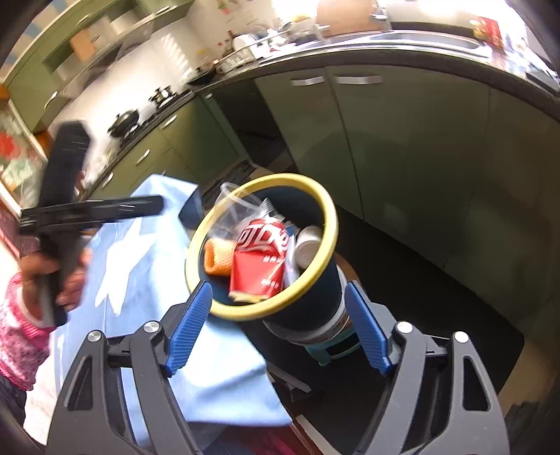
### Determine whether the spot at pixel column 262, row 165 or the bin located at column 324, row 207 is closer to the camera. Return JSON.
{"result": "bin located at column 324, row 207"}

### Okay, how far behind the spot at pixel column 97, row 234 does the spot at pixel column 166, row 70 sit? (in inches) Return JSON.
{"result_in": 37.9}

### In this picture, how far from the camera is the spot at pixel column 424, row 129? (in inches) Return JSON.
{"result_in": 14.0}

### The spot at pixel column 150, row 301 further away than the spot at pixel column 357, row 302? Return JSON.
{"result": true}

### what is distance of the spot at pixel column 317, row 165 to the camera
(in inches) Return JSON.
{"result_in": 35.3}

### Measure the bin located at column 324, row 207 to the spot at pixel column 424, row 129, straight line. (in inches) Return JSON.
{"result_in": 13.5}

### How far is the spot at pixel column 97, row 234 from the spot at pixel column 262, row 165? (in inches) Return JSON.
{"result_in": 47.6}

